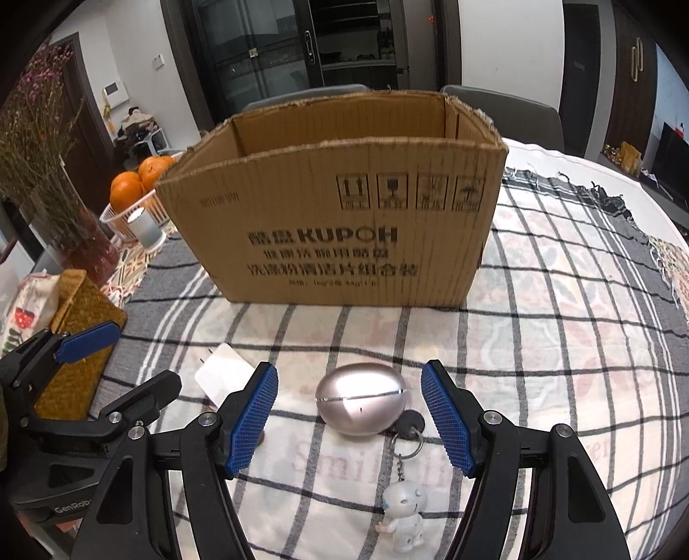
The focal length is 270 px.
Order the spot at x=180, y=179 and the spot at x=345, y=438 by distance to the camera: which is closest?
spot at x=180, y=179
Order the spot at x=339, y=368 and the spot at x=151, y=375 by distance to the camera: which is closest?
spot at x=339, y=368
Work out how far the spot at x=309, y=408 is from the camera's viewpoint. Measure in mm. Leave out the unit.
189
